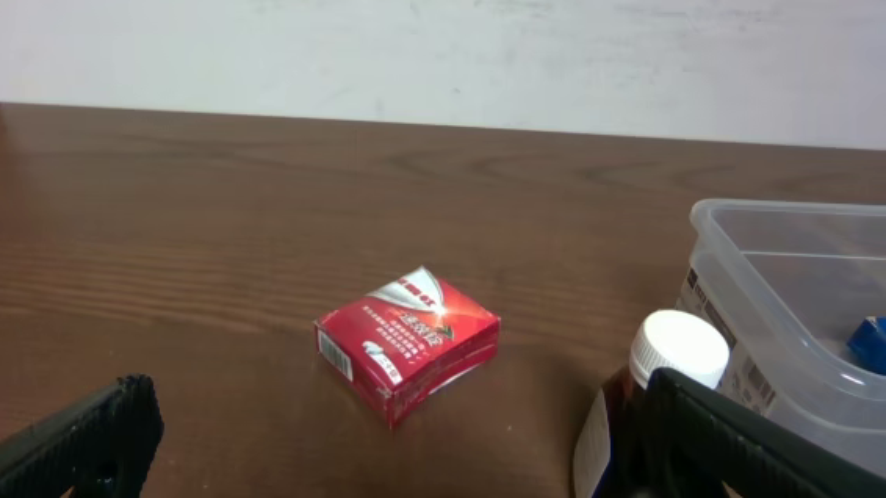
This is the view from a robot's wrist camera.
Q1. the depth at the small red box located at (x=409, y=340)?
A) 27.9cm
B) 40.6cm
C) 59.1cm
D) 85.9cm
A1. A

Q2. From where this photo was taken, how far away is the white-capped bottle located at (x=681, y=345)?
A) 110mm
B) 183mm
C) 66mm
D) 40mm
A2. B

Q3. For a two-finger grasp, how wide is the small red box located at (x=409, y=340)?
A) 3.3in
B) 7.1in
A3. A

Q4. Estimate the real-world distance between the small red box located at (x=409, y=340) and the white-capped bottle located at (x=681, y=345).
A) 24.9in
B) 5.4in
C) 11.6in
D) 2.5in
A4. B

